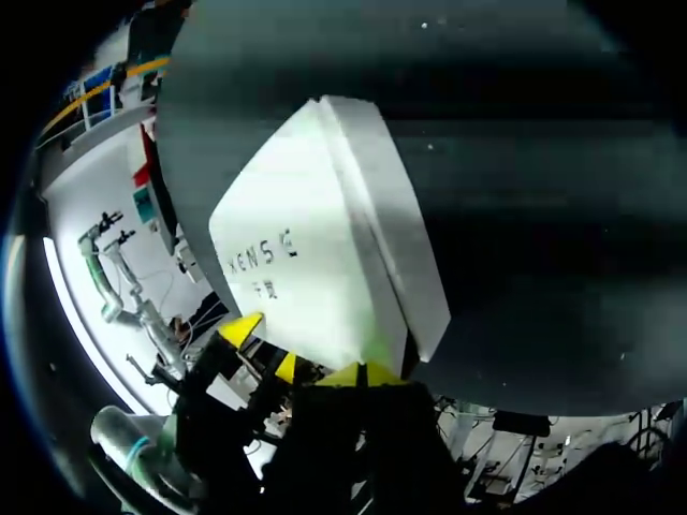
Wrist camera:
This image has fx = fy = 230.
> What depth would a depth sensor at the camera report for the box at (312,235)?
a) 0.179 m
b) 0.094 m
b) 0.094 m
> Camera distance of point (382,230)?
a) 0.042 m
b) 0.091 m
b) 0.091 m
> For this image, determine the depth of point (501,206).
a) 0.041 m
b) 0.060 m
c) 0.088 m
c) 0.088 m
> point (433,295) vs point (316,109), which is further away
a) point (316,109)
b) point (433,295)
b) point (433,295)
